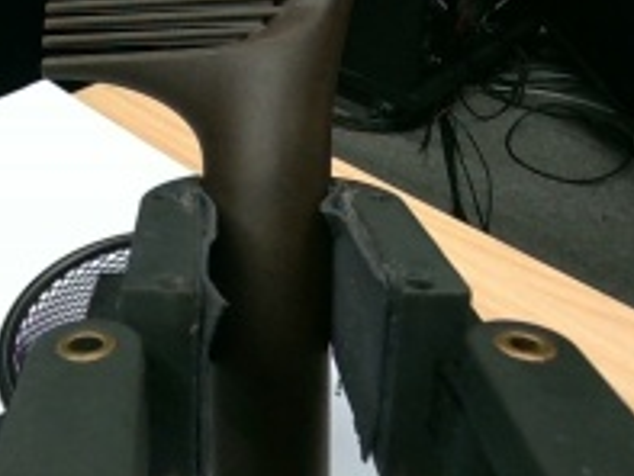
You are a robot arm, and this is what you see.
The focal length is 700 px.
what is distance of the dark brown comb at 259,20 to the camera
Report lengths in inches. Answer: ~3.2 in
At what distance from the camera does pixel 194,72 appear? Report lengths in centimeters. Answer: ~7.9 cm
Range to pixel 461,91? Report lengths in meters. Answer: ~1.769 m
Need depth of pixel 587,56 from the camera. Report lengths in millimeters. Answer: ~1699 mm
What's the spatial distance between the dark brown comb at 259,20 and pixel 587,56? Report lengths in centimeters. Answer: ~177.7 cm
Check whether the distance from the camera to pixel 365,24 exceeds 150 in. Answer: No
